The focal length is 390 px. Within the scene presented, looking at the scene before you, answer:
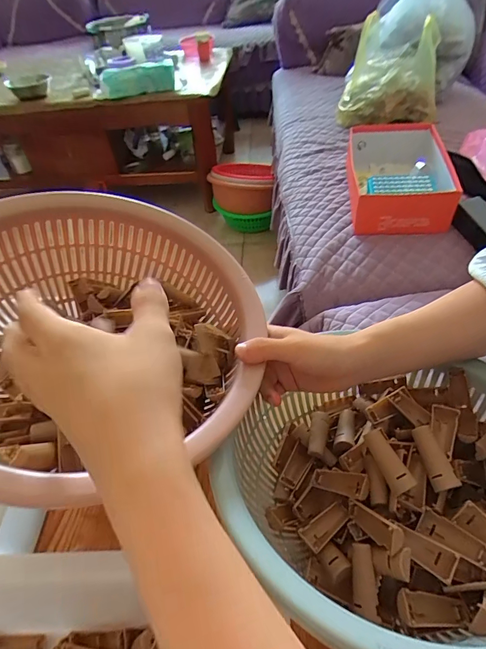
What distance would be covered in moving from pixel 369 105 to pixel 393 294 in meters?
0.619

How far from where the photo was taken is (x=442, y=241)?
766mm

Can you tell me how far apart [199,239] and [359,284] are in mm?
466

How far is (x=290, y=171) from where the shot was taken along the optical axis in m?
1.105

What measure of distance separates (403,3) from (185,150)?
3.168 feet

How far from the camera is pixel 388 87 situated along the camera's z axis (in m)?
1.017

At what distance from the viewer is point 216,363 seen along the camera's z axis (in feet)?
1.074

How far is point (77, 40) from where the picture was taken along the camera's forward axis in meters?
1.771

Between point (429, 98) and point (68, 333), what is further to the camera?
point (429, 98)

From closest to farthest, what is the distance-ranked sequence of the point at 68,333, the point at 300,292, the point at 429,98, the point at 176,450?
the point at 176,450
the point at 68,333
the point at 300,292
the point at 429,98

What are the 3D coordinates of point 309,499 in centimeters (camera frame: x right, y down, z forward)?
(5.9, 15.4, 34.7)

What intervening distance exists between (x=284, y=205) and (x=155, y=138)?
1.161 metres

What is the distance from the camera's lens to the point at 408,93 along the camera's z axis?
1006mm

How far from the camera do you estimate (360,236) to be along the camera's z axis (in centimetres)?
82.7

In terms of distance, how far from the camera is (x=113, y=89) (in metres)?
1.372

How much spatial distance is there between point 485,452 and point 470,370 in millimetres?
80

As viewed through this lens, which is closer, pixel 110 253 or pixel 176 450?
pixel 176 450

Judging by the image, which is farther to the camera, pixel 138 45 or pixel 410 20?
pixel 138 45

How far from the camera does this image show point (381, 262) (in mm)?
784

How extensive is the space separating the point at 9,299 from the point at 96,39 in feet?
5.909

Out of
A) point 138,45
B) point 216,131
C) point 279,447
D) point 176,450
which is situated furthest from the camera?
point 216,131

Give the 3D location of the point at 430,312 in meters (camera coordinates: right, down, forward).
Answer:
(0.170, -0.010, 0.359)

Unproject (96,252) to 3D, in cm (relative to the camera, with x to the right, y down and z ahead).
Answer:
(-15.6, -7.6, 41.8)
